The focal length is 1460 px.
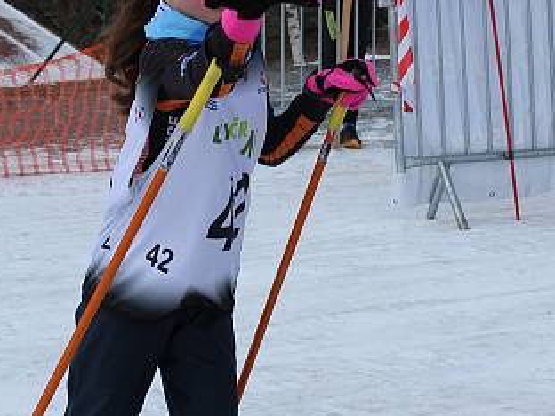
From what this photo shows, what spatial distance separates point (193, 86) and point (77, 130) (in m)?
8.88

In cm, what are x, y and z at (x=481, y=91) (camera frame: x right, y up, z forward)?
(120, 69, 853)

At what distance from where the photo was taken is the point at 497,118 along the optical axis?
8.60m

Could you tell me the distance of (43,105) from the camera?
12.5m

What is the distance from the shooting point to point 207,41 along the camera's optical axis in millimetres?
3099

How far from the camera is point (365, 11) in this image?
14937mm

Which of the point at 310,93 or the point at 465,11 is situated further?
the point at 465,11

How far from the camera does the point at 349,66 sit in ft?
11.0

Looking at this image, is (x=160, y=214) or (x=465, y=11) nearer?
(x=160, y=214)

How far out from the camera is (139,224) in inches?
124

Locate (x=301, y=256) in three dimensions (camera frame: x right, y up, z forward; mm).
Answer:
(129, -259, 7740)

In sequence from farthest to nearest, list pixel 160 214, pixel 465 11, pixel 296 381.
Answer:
pixel 465 11 → pixel 296 381 → pixel 160 214

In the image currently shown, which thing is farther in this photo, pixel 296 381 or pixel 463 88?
pixel 463 88

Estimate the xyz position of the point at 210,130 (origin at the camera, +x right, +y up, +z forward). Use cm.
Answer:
(-15, 17, 320)

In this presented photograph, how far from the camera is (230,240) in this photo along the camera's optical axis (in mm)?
3277

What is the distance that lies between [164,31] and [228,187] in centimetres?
37

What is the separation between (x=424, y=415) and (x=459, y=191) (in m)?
3.59

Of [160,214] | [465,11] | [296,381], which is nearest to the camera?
[160,214]

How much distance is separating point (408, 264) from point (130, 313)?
4447mm

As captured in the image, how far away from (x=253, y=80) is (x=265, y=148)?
7.8 inches

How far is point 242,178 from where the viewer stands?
10.8 ft

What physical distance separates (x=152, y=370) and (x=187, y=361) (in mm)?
84

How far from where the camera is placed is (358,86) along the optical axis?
130 inches
